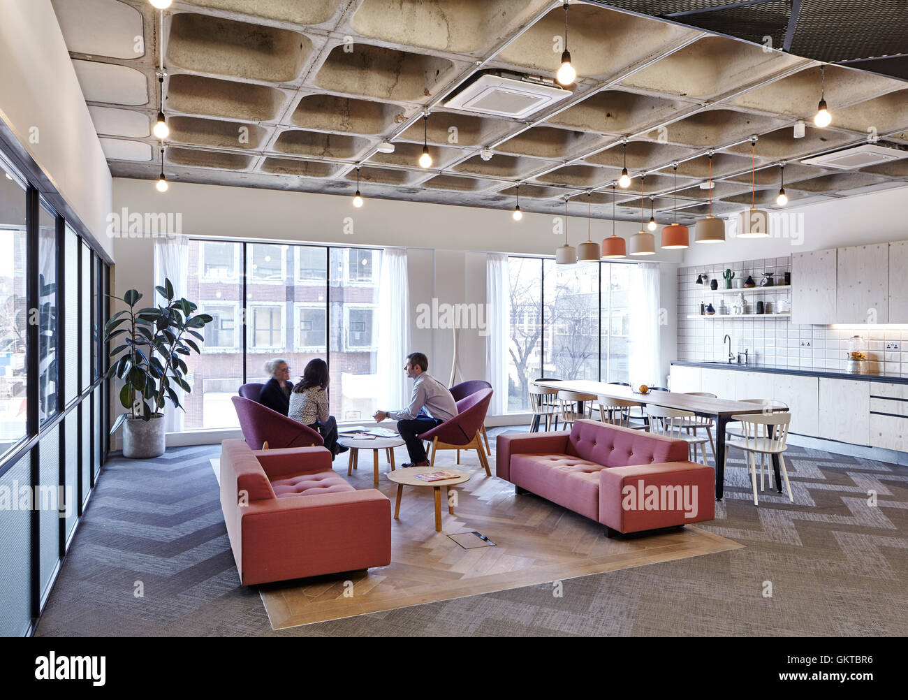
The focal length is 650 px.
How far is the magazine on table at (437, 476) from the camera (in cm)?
497.7
